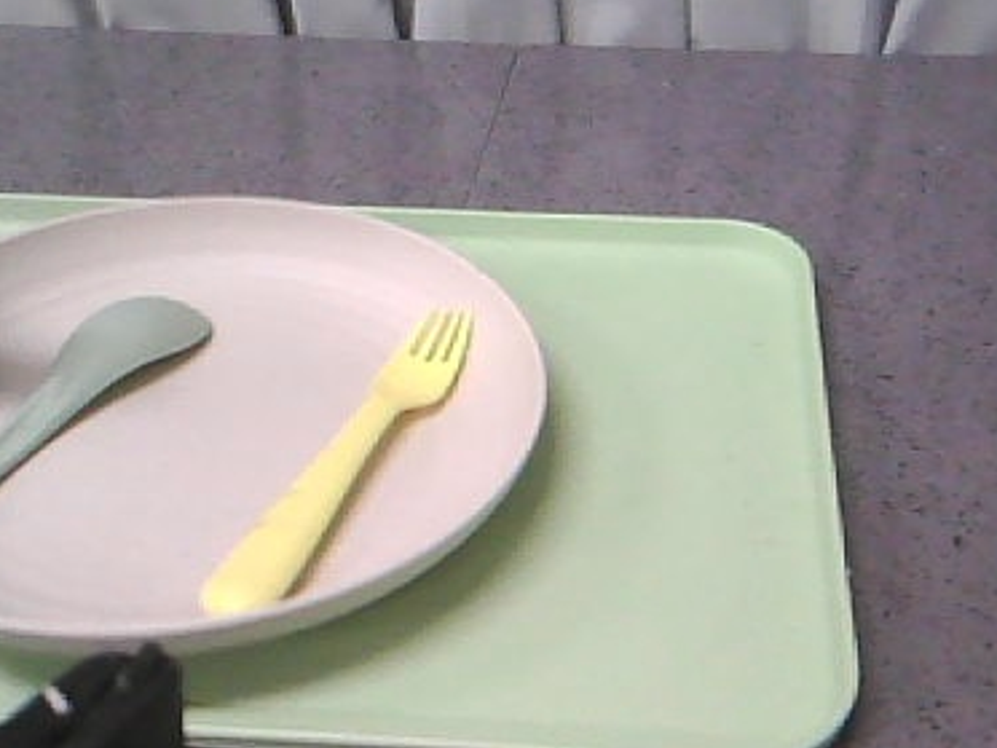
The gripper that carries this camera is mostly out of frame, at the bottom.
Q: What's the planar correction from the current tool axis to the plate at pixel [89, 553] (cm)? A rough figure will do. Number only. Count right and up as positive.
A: [-15, -12]
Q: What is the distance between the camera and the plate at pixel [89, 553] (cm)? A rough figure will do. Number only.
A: 40
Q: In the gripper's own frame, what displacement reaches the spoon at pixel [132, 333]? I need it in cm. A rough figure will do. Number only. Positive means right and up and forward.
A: [-16, -8, 35]
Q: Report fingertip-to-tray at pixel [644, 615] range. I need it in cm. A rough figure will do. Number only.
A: 27
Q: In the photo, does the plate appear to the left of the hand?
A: yes
